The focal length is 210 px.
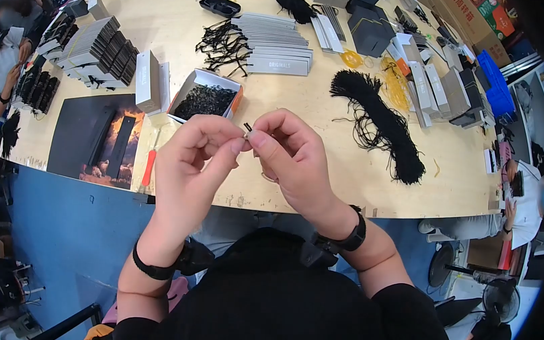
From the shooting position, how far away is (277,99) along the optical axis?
38.2 cm

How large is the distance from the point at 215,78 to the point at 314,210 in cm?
30.1

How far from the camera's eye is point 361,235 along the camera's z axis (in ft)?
0.803

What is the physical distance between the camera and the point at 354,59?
42.4 cm

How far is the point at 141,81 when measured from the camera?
0.959 ft

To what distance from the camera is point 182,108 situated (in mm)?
341

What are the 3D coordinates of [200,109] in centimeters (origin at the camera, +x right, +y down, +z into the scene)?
(-12.9, -11.2, 35.0)

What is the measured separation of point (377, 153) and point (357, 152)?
0.052m

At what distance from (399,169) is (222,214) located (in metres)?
0.428

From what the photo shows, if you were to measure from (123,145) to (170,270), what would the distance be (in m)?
0.258

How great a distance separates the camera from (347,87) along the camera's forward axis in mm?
404

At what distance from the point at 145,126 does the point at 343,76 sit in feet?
1.389

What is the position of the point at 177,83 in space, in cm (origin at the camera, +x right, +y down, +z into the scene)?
(-18.3, -17.3, 35.4)

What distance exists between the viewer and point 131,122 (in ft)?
1.078

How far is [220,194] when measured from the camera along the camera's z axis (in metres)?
0.338

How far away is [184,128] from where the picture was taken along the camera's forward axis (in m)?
0.153

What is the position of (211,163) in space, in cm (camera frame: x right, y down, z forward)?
(-5.0, -0.5, 16.6)

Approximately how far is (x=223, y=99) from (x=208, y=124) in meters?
0.217
